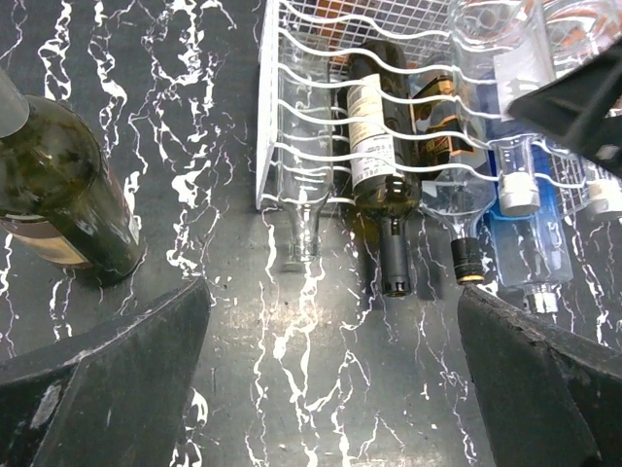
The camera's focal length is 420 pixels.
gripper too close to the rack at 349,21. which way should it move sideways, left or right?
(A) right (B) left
B
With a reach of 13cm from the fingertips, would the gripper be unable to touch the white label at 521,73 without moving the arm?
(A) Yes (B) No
A
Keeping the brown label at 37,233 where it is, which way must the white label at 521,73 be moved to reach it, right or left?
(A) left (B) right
A
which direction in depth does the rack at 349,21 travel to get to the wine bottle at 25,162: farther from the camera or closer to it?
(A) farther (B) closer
B
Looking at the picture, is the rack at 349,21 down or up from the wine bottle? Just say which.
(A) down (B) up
B
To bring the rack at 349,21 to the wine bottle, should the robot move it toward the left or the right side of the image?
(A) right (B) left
B
